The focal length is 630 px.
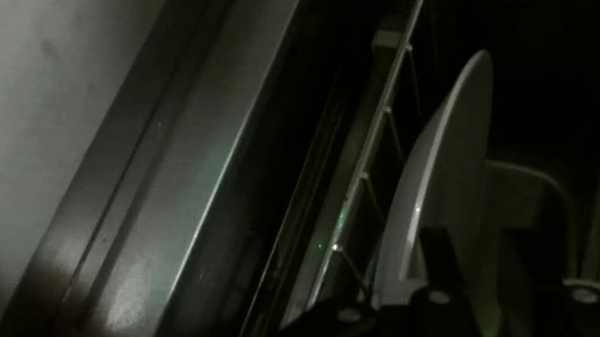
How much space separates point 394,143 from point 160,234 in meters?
0.081

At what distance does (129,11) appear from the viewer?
7.99 inches

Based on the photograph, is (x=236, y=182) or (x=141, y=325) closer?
(x=141, y=325)

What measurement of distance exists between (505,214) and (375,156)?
16.9 cm

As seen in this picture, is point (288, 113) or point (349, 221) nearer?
point (349, 221)

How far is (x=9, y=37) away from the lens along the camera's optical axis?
16.6 centimetres

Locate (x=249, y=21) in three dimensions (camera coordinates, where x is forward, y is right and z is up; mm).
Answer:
(203, -15, 46)

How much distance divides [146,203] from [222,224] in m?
0.026

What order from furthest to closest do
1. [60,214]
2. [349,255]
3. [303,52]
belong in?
[303,52] > [349,255] > [60,214]

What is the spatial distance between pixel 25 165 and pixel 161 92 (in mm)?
41

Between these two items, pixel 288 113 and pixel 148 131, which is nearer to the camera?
pixel 148 131

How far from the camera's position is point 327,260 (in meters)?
0.180

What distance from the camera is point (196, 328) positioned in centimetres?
20.0

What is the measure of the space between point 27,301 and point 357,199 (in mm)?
91

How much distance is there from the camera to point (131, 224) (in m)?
0.178

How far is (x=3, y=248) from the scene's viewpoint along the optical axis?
0.580 feet

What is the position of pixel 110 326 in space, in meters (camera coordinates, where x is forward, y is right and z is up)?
(0.172, -0.050, -0.042)

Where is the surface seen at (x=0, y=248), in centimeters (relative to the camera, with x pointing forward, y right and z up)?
(17.5, -7.9, -2.1)

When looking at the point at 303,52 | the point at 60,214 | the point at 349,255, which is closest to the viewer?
the point at 60,214

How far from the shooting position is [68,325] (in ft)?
0.545

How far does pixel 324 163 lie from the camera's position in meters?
0.279

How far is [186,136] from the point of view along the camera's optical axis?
0.190 metres
